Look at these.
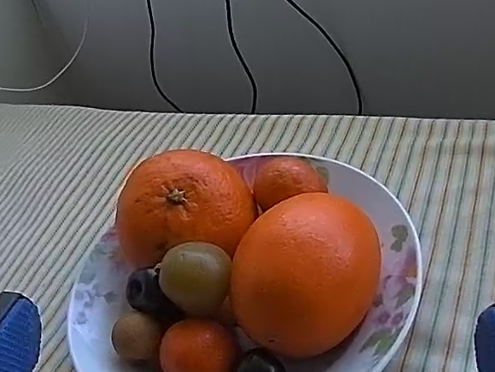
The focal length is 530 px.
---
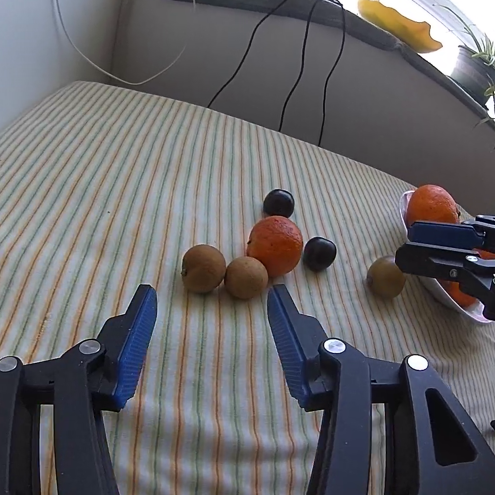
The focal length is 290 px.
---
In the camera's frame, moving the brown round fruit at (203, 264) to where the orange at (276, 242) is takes 42 mm right, 10 mm up and 13 mm forward.
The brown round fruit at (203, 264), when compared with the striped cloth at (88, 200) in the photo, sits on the right.
